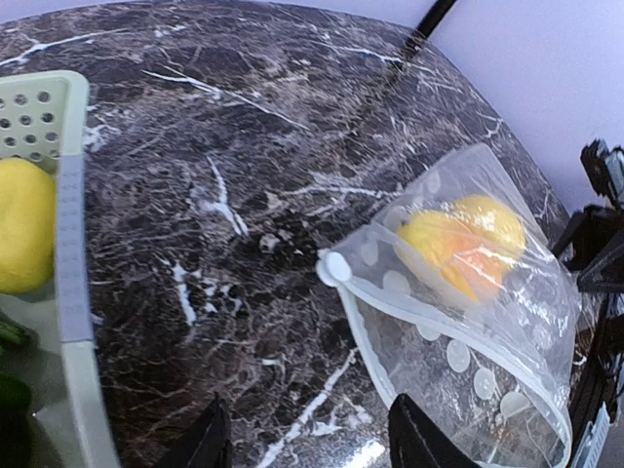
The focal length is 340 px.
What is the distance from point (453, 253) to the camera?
242 mm

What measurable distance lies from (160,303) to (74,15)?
36.3 cm

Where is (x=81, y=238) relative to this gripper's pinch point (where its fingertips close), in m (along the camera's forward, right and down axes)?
(0.013, -0.085, -0.053)

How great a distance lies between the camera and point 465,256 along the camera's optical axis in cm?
24.6

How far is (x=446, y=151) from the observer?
0.40 m

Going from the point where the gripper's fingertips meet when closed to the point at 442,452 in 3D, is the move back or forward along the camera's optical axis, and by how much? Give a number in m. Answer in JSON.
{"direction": "back", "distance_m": 0.034}

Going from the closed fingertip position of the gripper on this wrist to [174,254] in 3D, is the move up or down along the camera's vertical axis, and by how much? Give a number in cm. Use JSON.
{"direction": "up", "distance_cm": 4.1}

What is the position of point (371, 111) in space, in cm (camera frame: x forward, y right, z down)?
(37.1, 8.1, -14.6)

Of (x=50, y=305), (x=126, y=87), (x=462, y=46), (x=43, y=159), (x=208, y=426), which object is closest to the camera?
(x=208, y=426)

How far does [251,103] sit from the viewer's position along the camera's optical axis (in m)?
0.29

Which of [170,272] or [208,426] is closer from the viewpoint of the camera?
[208,426]

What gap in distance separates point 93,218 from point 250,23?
33.2 cm

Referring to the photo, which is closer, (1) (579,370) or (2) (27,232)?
(2) (27,232)

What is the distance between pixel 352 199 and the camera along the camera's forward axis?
286 millimetres

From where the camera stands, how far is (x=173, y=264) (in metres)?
0.20

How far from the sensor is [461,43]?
0.66m

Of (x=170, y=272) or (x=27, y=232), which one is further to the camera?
(x=170, y=272)

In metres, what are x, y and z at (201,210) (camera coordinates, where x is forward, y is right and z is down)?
(0.224, -0.071, -0.017)

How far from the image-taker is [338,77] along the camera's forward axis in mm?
380

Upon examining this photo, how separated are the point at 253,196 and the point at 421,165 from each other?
0.21 metres

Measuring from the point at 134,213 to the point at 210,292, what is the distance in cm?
7.5

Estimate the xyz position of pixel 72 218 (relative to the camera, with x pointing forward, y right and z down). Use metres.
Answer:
(0.106, -0.088, -0.006)

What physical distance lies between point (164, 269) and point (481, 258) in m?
0.24

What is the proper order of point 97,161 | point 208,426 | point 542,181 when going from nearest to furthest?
1. point 208,426
2. point 97,161
3. point 542,181

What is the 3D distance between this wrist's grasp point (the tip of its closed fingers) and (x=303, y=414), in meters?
0.11

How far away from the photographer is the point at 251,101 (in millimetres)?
297

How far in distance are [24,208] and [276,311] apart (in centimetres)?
16.0
